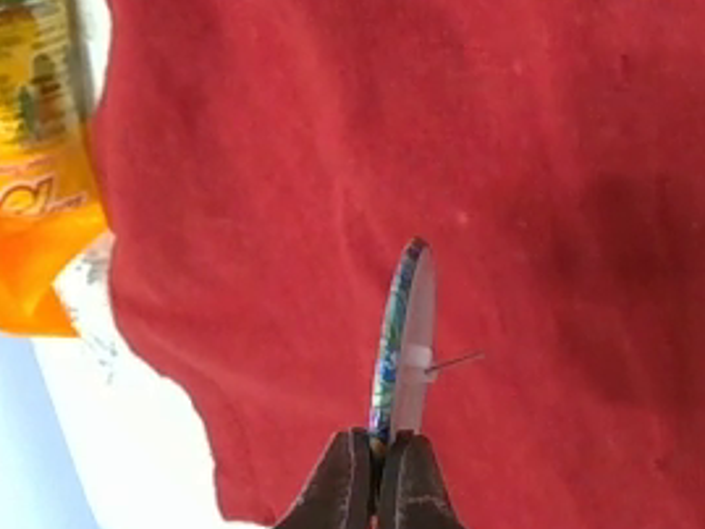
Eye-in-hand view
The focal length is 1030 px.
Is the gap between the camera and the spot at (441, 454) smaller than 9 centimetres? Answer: Nope
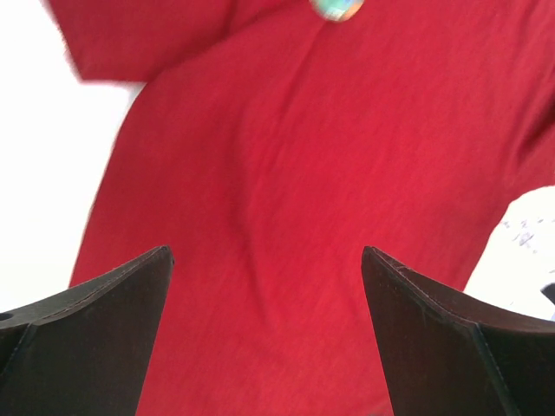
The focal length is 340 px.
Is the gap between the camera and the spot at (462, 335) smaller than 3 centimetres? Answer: Nope
